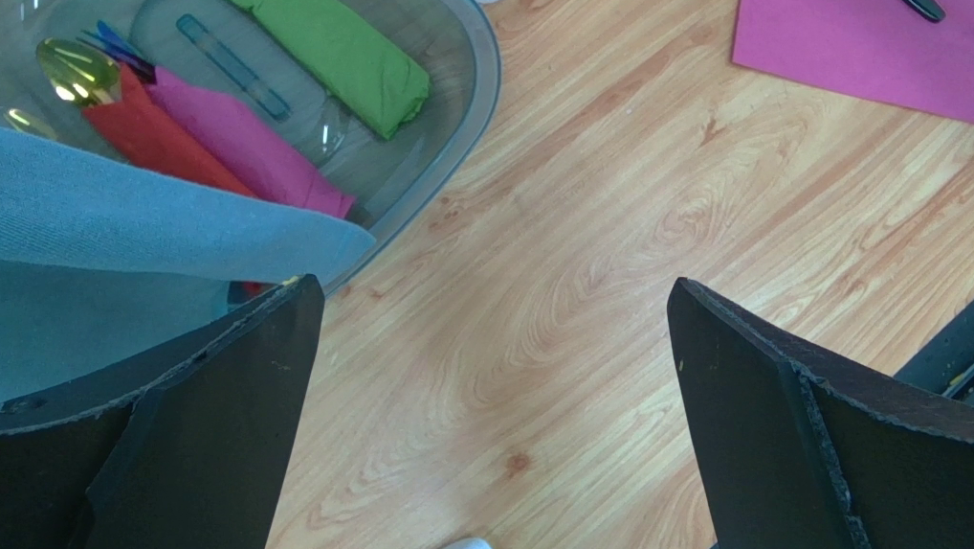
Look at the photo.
<question>Looking at this photo's reflection in a mirror, which side of the picture is the magenta paper napkin at [830, 34] on, right or left?</question>
<answer>left</answer>
<question>Suppose two grippers wait at opposite side edges of the image. Which one, left or right, has the longer reach to the magenta paper napkin at [830, 34]?</question>
<answer>left</answer>
